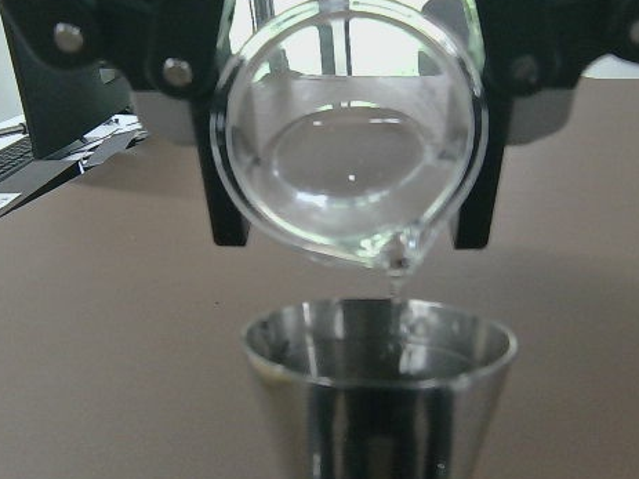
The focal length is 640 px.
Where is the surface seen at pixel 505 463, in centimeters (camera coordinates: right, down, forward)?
(10.4, 12.5, 36.5)

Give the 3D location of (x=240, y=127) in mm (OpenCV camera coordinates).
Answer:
(-15, -21, 121)

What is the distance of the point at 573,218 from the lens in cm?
62.2

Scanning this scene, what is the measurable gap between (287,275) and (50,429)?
0.230 meters

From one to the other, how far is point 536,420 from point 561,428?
15 millimetres

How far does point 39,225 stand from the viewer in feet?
2.341

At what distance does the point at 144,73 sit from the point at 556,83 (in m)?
0.073

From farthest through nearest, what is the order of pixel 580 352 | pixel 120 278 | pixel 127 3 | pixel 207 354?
pixel 120 278 > pixel 207 354 > pixel 580 352 > pixel 127 3

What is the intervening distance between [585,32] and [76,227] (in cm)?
67.0

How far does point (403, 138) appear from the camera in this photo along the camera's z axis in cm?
11.8

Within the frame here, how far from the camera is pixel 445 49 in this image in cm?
11.4

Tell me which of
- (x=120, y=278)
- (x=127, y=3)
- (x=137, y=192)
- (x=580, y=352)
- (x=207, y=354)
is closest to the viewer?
(x=127, y=3)

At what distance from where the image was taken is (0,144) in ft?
4.363

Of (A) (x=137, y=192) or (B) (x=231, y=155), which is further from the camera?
(A) (x=137, y=192)

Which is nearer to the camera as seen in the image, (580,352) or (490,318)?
(580,352)

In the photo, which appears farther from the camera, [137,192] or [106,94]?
[106,94]

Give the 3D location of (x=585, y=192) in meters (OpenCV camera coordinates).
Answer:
(0.279, -0.049, 0.674)

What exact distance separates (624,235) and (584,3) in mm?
532

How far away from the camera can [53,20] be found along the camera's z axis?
107 millimetres

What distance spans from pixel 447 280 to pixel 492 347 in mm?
441

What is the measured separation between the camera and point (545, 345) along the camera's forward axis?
1.489 feet

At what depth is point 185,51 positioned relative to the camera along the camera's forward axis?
0.109 meters

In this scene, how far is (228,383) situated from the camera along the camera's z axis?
44.6 cm
